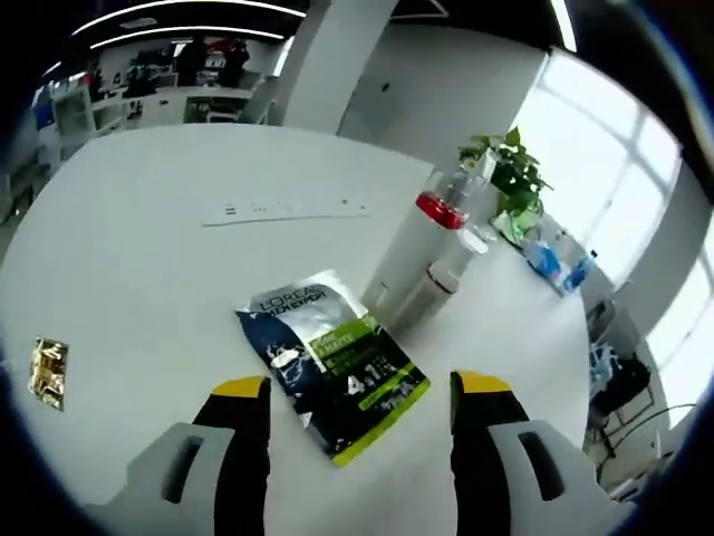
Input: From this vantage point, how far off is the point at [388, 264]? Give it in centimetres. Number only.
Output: 20
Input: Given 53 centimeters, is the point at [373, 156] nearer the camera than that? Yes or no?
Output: no
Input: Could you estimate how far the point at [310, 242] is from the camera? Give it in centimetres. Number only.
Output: 29
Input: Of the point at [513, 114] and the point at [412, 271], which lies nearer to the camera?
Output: point at [412, 271]
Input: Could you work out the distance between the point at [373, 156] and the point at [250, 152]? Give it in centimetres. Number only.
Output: 49
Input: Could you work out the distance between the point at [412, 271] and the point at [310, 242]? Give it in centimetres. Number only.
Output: 15
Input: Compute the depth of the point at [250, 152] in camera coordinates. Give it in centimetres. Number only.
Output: 45
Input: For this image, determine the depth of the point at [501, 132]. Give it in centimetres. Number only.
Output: 173
